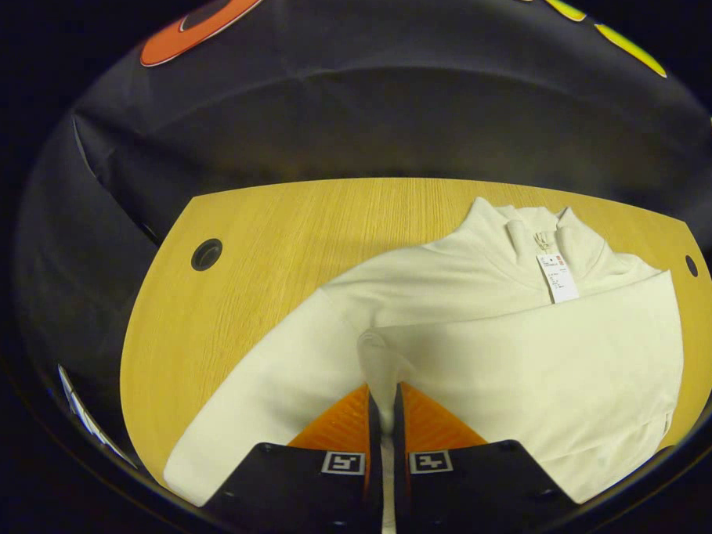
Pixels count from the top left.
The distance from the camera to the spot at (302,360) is 19.7 centimeters.
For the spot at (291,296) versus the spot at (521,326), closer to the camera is the spot at (521,326).
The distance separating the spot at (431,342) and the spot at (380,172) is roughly 27.1 centimeters.
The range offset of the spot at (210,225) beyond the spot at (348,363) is 14.9 centimeters.
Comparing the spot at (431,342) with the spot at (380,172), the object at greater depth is the spot at (380,172).
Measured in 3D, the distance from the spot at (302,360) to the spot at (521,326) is 19.2 centimeters.
